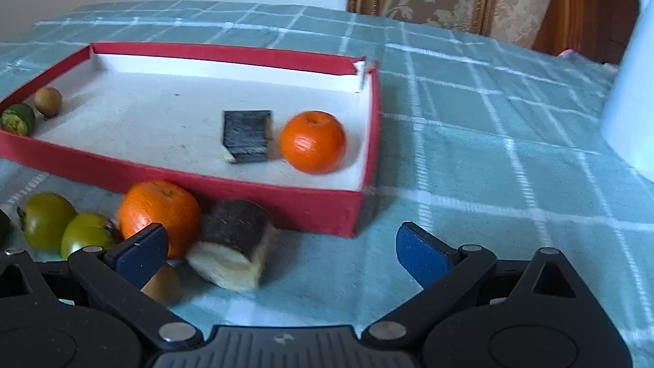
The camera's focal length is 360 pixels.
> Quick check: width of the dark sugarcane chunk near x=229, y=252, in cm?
My estimate is 3.2 centimetres.
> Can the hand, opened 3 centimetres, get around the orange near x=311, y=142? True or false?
False.
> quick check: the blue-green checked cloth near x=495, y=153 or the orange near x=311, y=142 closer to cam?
The orange is nearer the lens.
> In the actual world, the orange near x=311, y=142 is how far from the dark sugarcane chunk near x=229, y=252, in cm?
~9.7 centimetres
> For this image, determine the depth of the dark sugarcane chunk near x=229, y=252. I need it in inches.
It's roughly 5.9 inches from the lens.
